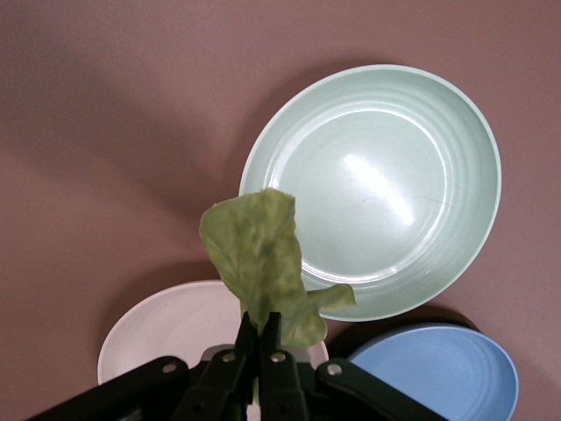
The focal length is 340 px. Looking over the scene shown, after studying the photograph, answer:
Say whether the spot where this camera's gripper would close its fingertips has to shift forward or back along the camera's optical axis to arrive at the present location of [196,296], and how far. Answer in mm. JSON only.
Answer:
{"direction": "forward", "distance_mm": 119}

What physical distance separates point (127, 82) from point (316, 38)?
0.445 ft

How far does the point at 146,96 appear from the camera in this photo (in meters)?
0.24

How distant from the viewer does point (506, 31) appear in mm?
245

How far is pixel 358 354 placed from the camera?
30.2 cm

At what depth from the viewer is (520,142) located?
27.4cm

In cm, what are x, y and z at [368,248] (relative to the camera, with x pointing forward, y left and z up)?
(28.9, -7.3, -2.9)

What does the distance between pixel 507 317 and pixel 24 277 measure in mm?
440

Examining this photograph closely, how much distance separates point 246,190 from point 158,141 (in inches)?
3.00

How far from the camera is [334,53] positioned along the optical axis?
0.790 ft

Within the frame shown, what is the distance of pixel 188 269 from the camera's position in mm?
287

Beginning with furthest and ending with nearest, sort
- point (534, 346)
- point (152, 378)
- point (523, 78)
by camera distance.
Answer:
1. point (534, 346)
2. point (523, 78)
3. point (152, 378)

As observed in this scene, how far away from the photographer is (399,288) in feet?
0.96

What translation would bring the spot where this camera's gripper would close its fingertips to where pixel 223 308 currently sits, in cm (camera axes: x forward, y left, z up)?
(13.0, 4.1, -1.9)

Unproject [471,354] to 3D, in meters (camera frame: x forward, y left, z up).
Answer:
(0.337, -0.188, -0.141)

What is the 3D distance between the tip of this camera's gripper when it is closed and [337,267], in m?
0.14

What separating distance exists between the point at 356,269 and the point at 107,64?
24.6 cm

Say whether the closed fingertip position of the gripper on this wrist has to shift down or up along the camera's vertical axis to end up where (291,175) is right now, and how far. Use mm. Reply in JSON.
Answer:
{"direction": "up", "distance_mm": 92}

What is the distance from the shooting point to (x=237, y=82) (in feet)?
0.79

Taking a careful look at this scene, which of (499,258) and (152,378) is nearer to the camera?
(152,378)

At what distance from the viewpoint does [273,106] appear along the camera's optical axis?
0.25m

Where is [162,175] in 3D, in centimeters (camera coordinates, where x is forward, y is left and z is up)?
(25.9, 9.2, 2.9)

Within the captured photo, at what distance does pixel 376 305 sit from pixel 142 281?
0.658 feet

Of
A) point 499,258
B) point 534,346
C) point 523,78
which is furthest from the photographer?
point 534,346

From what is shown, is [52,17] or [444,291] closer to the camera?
[52,17]

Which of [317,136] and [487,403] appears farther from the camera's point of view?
[487,403]

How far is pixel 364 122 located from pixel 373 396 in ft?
0.66
